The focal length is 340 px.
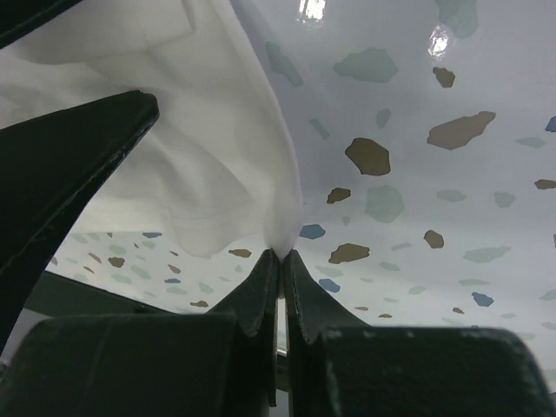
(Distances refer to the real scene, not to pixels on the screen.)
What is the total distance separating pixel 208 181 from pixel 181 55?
0.190ft

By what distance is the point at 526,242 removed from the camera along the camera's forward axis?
0.154 meters

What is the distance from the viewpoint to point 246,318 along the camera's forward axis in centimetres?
7.6

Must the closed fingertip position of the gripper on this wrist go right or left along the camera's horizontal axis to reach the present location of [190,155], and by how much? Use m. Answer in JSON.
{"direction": "left", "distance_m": 0.041}

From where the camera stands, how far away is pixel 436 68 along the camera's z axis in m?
0.110

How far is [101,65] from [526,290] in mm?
225

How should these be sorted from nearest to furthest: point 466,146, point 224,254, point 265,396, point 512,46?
point 265,396 < point 512,46 < point 466,146 < point 224,254

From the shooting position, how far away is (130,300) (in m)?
0.316

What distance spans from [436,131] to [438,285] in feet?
0.331

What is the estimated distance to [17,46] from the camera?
13.2 cm

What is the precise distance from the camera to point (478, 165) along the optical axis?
5.17 inches

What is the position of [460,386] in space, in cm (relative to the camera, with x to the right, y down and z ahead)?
(1.6, 1.5, 3.0)

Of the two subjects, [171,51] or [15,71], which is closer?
[171,51]

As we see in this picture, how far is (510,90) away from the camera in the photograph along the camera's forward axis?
0.358ft

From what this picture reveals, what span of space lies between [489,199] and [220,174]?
11.7cm

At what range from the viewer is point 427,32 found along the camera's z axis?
0.103 meters

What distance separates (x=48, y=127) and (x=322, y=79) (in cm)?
9.5

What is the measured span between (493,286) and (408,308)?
0.052m

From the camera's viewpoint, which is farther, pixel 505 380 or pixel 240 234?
pixel 240 234

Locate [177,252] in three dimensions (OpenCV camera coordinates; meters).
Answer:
(-0.073, 0.026, 0.233)

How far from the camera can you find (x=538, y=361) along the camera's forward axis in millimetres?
224

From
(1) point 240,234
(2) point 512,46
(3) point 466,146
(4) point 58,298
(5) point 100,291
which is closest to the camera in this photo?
(2) point 512,46

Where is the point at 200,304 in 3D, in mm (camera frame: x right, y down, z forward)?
(-71, 76, 286)

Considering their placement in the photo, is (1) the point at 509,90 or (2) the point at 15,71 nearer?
(1) the point at 509,90

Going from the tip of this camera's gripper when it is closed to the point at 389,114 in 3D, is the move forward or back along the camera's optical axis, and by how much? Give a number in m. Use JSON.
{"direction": "back", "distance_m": 0.024}

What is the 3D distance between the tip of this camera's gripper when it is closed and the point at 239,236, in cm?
4.8

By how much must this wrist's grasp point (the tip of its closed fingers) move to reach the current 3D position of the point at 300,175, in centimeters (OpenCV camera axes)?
(0.8, -3.6, 0.7)
